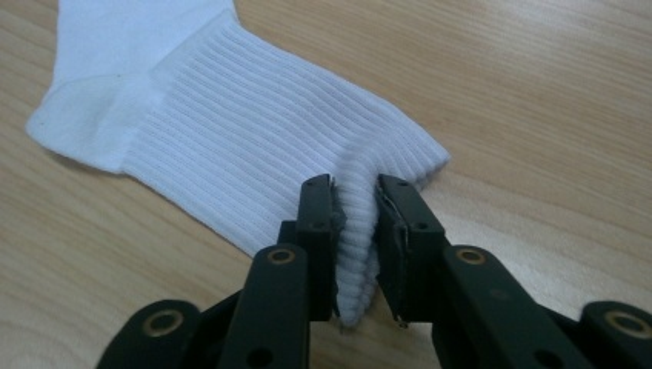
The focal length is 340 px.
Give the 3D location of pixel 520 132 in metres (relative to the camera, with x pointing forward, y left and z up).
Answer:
(0.123, -0.072, 0.019)

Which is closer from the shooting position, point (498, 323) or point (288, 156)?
point (498, 323)

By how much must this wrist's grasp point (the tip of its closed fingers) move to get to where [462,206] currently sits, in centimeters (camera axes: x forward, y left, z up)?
(0.3, -3.9, -0.1)

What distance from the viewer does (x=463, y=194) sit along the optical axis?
0.384ft

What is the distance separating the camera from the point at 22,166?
0.132 m

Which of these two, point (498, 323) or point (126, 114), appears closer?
point (498, 323)

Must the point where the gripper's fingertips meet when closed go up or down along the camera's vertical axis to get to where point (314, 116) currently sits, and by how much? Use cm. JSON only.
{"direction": "up", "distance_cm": 2.8}

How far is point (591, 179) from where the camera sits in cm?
11.6

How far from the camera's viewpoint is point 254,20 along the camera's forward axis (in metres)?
0.149

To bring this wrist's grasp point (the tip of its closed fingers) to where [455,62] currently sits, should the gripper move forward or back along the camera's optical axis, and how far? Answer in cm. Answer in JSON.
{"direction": "forward", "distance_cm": 2.3}

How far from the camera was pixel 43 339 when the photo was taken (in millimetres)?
110

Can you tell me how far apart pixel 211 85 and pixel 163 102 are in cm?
1.8

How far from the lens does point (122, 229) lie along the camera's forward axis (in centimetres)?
12.0

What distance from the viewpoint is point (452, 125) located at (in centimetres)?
12.6

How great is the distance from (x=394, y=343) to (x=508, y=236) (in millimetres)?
52

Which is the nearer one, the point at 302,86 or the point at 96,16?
the point at 302,86

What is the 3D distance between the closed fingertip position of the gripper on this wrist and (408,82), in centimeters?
5.7

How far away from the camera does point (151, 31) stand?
13.8cm

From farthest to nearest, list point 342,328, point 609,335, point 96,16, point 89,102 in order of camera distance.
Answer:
point 96,16 > point 89,102 > point 342,328 > point 609,335

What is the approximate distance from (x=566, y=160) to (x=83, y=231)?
6.96 inches

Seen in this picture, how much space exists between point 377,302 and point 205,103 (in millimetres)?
86

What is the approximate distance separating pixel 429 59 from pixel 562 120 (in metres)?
0.055

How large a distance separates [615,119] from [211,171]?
14.6cm

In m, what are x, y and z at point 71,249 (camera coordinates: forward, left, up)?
(0.119, 0.091, -0.024)

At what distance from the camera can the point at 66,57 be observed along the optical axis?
14.6 centimetres

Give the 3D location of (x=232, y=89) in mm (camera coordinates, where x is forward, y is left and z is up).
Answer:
(117, 32, 33)

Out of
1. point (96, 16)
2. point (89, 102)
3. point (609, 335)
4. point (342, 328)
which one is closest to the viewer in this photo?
point (609, 335)
